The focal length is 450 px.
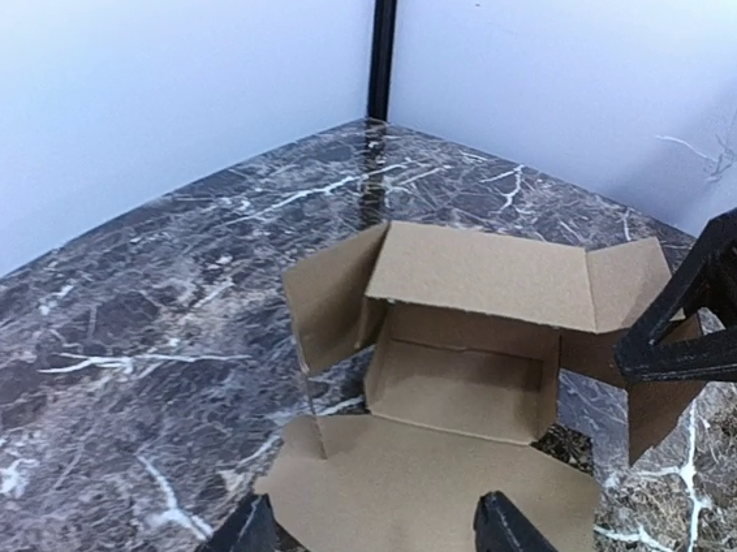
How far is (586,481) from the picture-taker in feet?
0.780

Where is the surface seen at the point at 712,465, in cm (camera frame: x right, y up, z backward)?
(25.1, -13.8, -23.8)

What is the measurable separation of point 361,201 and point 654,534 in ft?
1.413

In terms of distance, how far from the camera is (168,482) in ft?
0.736

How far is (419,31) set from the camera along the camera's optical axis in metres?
0.715

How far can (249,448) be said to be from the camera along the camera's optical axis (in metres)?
0.250

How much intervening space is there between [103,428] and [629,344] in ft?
0.988

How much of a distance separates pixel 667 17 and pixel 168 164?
711mm

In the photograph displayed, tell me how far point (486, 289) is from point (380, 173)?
0.400m

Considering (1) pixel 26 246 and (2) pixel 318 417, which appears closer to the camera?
(2) pixel 318 417

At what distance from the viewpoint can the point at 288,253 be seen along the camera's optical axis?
1.360ft

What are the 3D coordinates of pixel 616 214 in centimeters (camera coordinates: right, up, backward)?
(33.7, 8.5, -54.1)

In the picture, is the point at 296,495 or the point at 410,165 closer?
the point at 296,495

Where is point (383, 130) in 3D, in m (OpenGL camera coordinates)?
(0.025, 0.239, -0.711)

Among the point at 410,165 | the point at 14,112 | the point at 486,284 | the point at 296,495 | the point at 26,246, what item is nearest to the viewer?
the point at 486,284

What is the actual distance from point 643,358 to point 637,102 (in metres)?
0.563

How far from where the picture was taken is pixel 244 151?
614 mm

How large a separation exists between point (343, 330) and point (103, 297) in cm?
23.7

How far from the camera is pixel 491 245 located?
0.710 feet

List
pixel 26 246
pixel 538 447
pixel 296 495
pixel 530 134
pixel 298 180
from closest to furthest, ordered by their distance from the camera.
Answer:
pixel 296 495 < pixel 538 447 < pixel 26 246 < pixel 298 180 < pixel 530 134

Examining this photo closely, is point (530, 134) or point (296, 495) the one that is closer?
point (296, 495)

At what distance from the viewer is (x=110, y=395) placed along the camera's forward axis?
0.878ft

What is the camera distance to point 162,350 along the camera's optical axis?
306 millimetres
